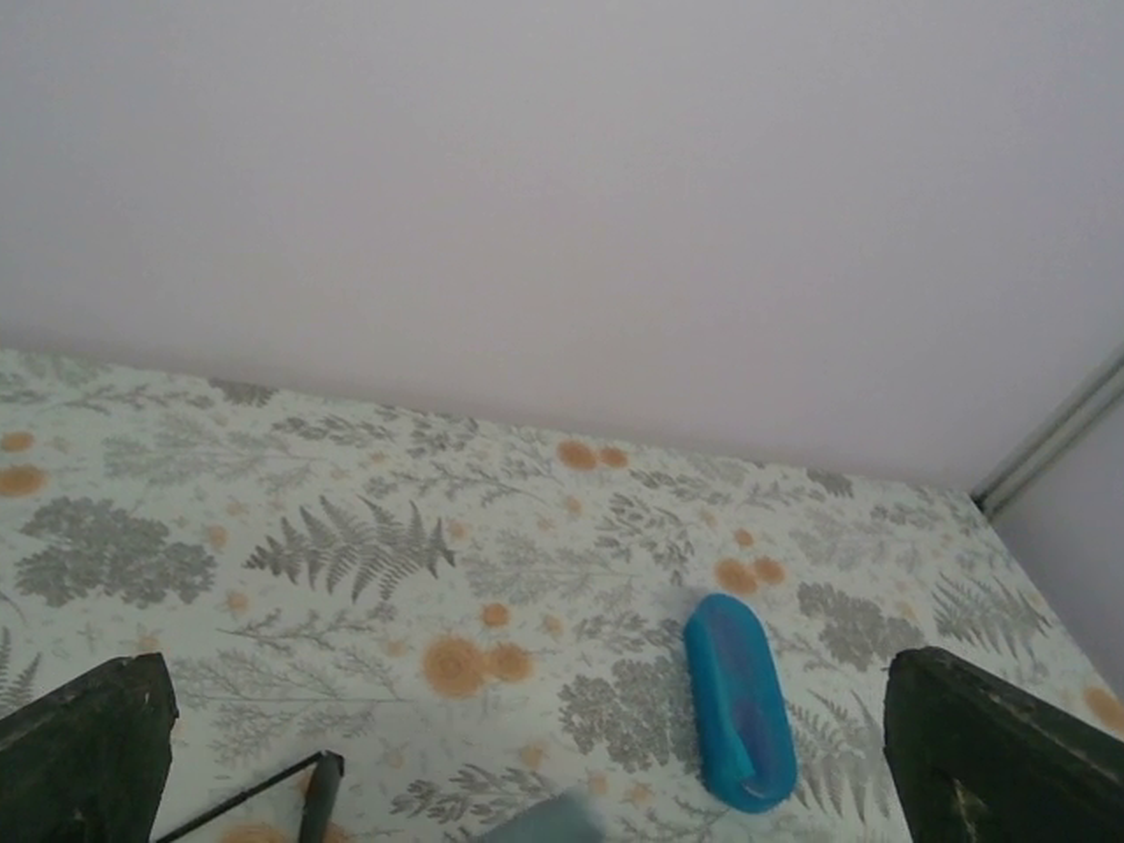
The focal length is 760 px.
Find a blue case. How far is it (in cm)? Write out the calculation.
Pixel: (747, 750)
Edge pixels: (696, 709), (781, 697)
Apparent size = √((781 − 696)² + (709 − 697)²) = 86 px
Real size ≈ 6.1 cm
Depth = focal length × real size ÷ apparent size = 760 × 6.1 ÷ 86 = 53.9 cm
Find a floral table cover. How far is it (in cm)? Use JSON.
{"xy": [411, 580], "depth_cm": 56.7}
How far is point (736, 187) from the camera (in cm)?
60.1
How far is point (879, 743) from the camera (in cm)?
58.1
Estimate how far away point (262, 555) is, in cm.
54.4
